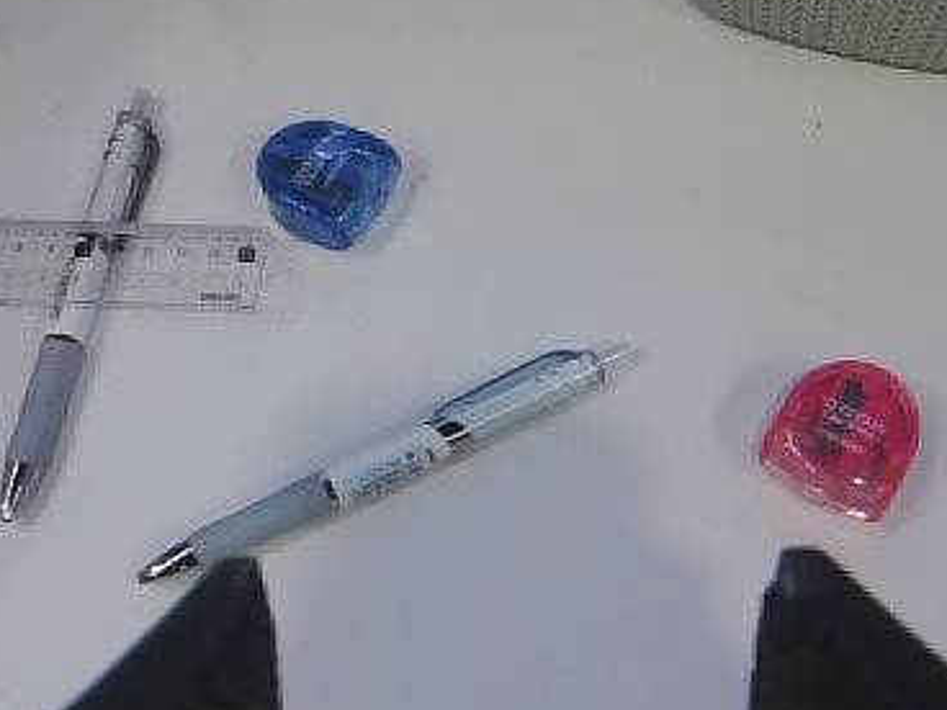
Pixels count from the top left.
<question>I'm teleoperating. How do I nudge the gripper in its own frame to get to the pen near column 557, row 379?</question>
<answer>18mm right, 89mm down, 219mm forward.</answer>
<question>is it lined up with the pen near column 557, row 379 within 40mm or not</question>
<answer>No.</answer>
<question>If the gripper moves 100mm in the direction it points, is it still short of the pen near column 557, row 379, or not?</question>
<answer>Yes.</answer>
